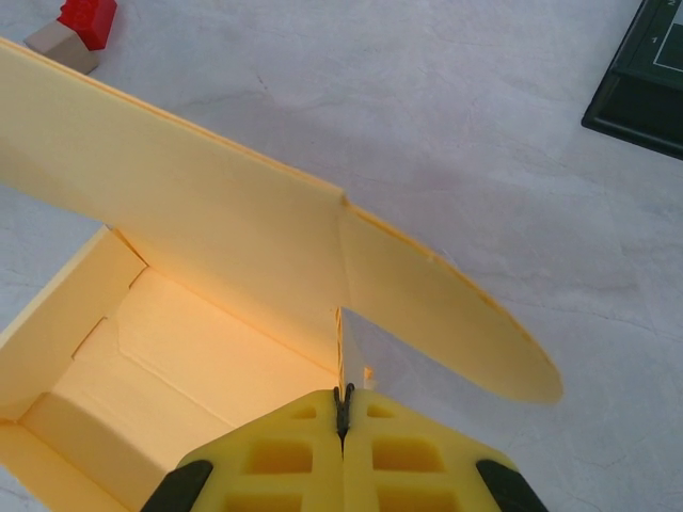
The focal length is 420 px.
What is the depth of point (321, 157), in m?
0.278
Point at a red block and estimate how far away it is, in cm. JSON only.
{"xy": [89, 18], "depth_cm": 34.1}
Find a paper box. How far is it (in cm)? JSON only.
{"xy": [193, 319], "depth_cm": 22.7}
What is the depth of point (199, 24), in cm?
35.8
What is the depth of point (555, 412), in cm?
19.5
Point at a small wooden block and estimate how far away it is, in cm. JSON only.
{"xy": [56, 42], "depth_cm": 31.3}
